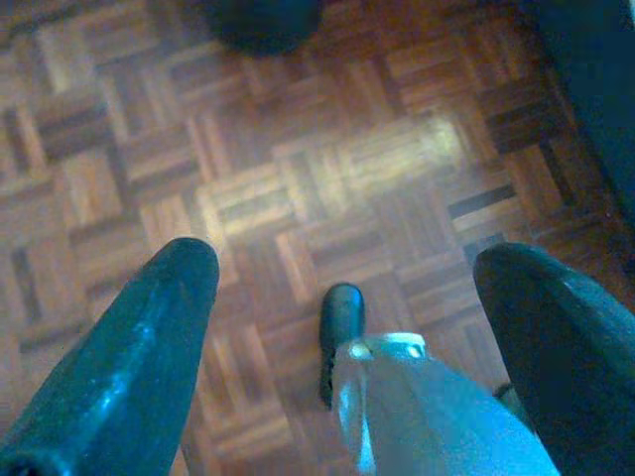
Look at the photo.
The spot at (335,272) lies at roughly 66 cm from the camera.
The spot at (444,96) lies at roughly 70 cm from the camera.
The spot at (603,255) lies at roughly 69 cm from the camera.
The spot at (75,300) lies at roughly 63 cm from the camera.
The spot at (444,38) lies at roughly 71 cm from the camera.
